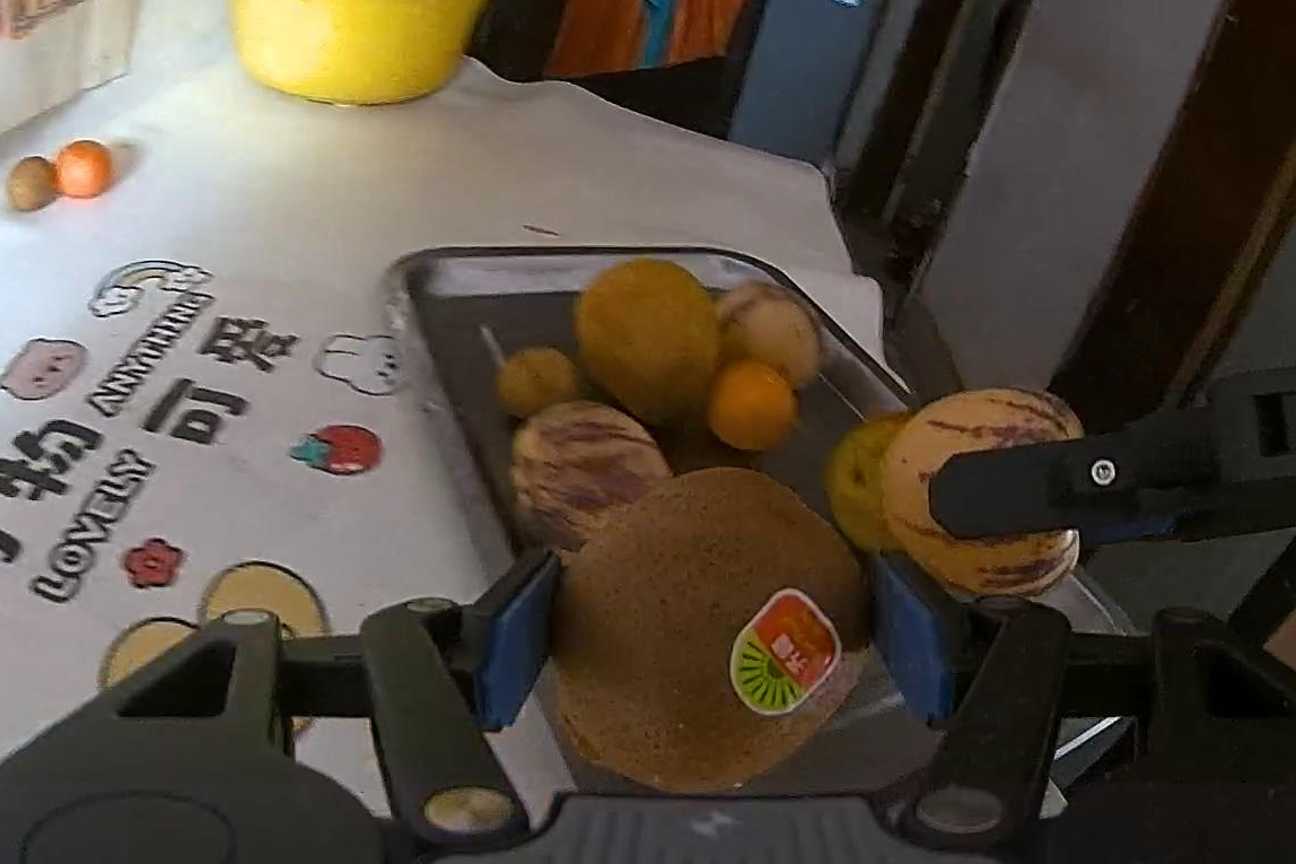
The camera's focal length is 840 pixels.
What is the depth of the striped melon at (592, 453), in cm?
23.9
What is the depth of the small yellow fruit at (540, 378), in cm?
29.7
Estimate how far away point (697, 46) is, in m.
1.336
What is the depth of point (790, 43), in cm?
189.2
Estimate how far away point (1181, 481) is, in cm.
13.7
